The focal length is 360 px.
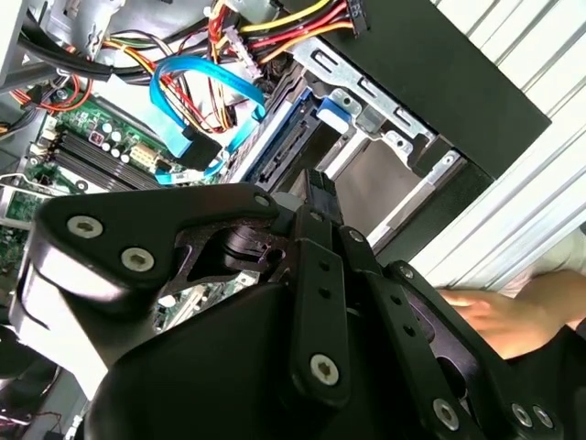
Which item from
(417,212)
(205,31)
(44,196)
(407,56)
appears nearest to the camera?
(407,56)

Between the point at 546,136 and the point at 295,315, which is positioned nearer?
the point at 295,315

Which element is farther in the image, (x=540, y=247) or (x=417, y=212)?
(x=540, y=247)

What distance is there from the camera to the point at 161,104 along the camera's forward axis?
0.135 meters

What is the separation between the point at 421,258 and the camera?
0.424 metres

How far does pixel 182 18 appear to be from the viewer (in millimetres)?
291

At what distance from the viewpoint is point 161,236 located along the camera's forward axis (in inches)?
3.15

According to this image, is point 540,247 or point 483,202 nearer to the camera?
point 483,202

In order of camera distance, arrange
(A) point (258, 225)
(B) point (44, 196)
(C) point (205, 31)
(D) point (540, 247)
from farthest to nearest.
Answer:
(D) point (540, 247) → (B) point (44, 196) → (C) point (205, 31) → (A) point (258, 225)

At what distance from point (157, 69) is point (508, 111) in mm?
159

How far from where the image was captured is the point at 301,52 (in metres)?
0.154

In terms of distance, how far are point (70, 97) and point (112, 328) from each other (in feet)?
0.951

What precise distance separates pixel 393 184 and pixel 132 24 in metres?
0.243

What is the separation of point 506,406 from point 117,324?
0.284 feet

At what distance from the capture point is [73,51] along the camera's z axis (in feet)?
0.828

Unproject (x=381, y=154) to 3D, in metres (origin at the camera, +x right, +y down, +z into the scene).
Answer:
(0.073, -0.052, 0.295)

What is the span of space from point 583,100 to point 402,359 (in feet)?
1.279

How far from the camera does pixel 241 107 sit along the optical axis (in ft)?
1.031

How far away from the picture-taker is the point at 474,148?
0.173m

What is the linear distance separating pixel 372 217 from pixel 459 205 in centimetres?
7.6

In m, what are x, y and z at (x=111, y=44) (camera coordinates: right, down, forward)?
(-0.126, -0.121, 0.250)

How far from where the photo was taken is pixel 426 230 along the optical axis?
19.5 cm

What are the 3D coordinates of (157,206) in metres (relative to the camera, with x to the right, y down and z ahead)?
(-0.033, -0.003, 0.088)
